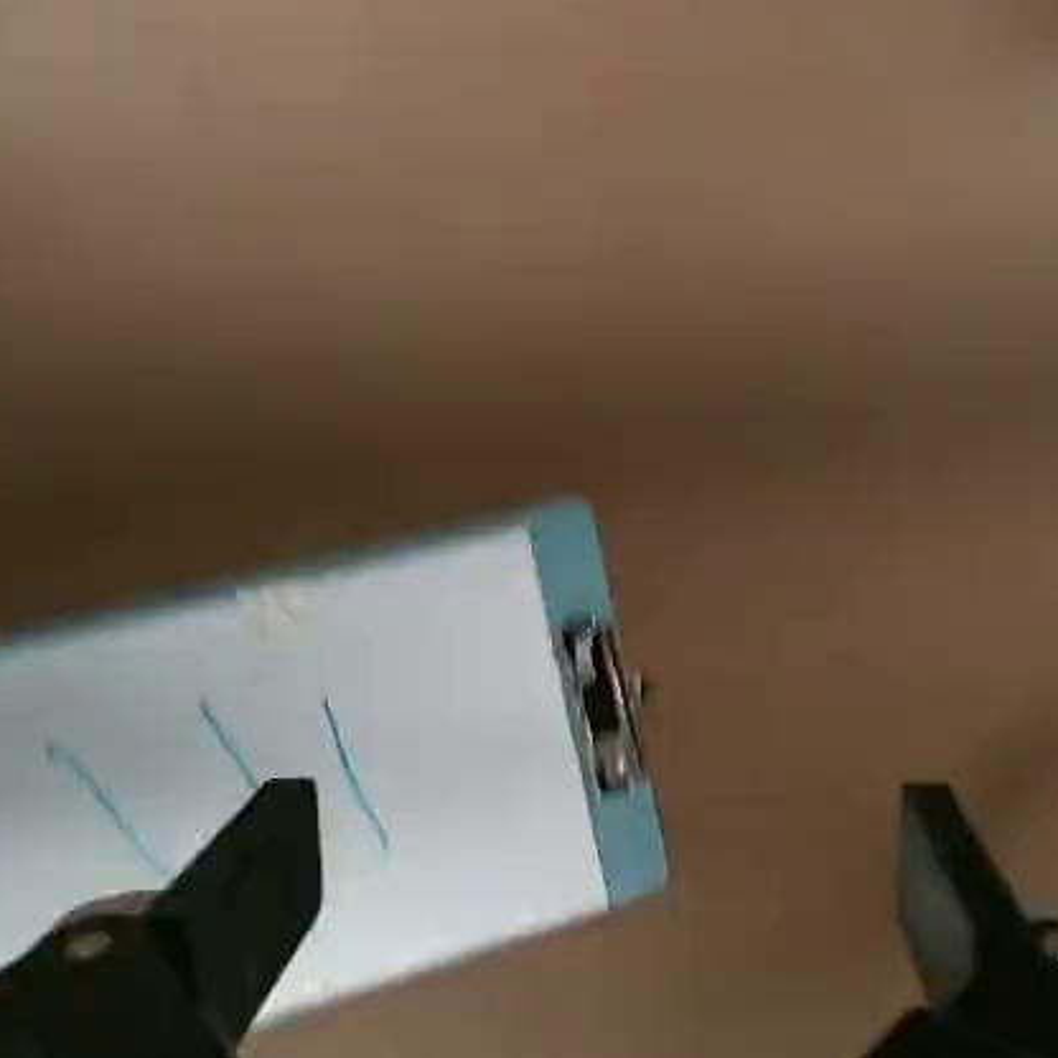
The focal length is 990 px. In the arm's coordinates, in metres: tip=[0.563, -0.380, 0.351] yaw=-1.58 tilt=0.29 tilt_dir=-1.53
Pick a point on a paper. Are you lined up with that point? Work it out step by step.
Paper: pixel (72, 761)
Spot straight below the gripper: (458, 504)
Error right in the picture ≈ -0.180 m
Error up in the picture ≈ -0.114 m
Picture right, in the arm's axes = (cos(yaw), sin(yaw)) = (cos(-1.58), sin(-1.58)) = (-0.009, -1.000)
Picture up, in the arm's axes = (-sin(yaw), cos(yaw)) = (1.000, -0.009)
Move = error right · picture right + error up · picture up = -0.180 · (-0.009, -1.000) + (-0.114) · (1.000, -0.009) = (-0.112, 0.181) m
New position = tip + move = (0.563, -0.380) + (-0.112, 0.181) = (0.451, -0.199) m
Distance to move = √((-0.112)² + 0.181²) = 0.213 m
Lined up (within 0.02 m)? 0.213 ≥ 0.02, so no
